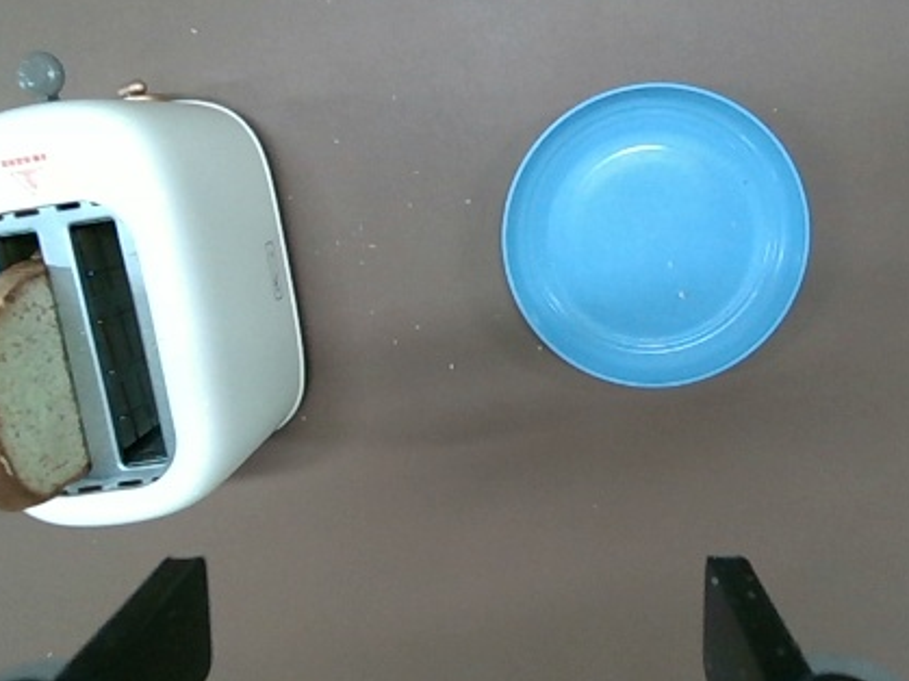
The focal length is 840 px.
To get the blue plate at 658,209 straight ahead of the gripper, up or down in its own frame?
up
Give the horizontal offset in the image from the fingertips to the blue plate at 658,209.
right: 106 mm
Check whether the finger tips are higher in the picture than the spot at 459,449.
no
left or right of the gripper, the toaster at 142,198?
left
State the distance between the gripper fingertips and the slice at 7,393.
306 mm
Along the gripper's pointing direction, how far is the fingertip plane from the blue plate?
402 mm
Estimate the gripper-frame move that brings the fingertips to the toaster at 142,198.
left: 174 mm, up: 69 mm, forward: 258 mm
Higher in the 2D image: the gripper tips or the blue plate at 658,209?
the blue plate at 658,209
